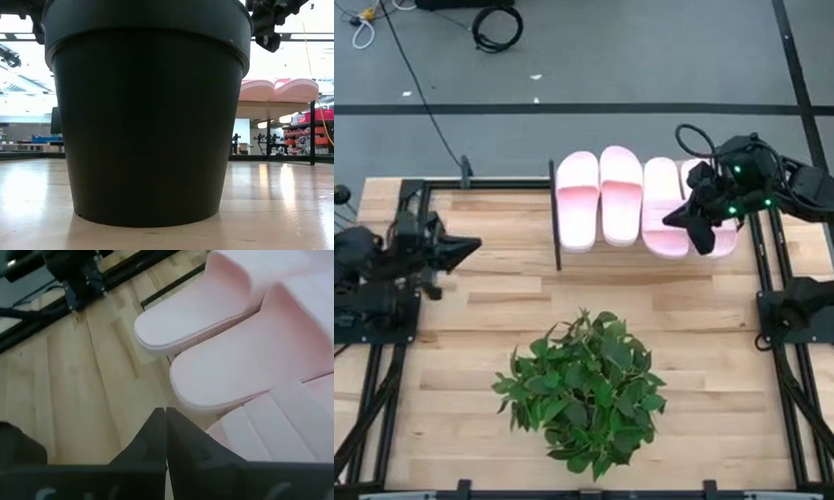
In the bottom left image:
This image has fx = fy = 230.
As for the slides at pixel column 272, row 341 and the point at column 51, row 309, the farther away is the point at column 51, row 309.
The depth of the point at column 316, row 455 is 15 centimeters.
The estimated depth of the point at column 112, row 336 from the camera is 56 centimeters.
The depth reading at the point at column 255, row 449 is 17 centimeters.
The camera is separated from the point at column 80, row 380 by 52 centimeters.
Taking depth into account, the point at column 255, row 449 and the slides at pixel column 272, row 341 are 11 centimeters apart.
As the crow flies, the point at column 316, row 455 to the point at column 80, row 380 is 48 centimeters.
